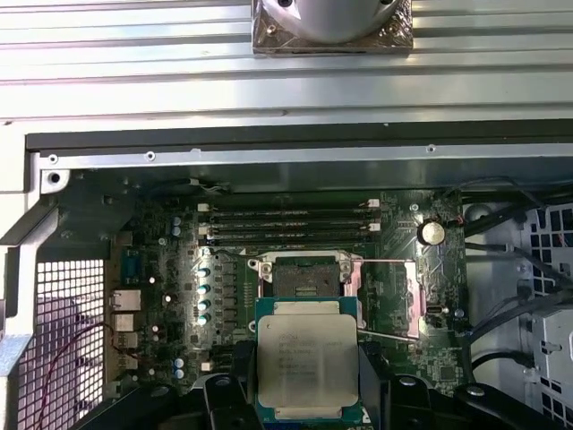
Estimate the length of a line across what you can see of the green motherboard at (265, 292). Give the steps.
Actual span: about 28.2 cm
Edges: (141, 292), (466, 292)
Apparent span = 466 - 141 = 325 px
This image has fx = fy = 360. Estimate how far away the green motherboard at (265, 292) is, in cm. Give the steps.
Distance = focal length * actual span / apparent span = 360 * 28.2 / 325 = 31.2 cm
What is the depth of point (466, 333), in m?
0.308
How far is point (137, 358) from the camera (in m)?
0.301
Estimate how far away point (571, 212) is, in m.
0.273
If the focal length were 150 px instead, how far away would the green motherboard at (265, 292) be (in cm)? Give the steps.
Distance = focal length * actual span / apparent span = 150 * 28.2 / 325 = 13.0 cm
